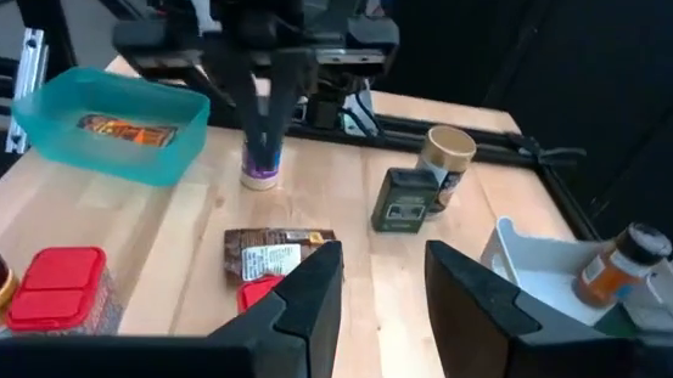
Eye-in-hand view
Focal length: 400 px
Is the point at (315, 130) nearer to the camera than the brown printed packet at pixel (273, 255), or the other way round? the brown printed packet at pixel (273, 255)
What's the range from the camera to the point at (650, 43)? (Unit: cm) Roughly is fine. approx. 108 centimetres
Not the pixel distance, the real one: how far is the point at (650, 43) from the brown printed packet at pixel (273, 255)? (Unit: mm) approx. 1265 millimetres
